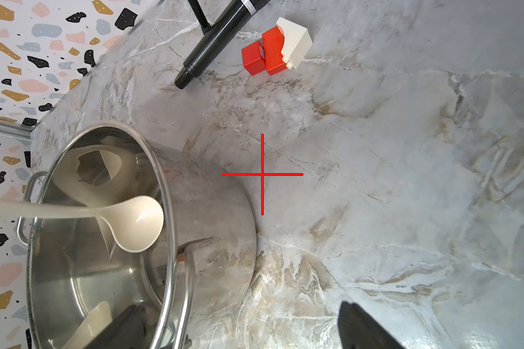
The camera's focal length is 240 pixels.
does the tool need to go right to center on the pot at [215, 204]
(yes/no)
No.

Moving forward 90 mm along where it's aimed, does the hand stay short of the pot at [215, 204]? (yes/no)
Yes.

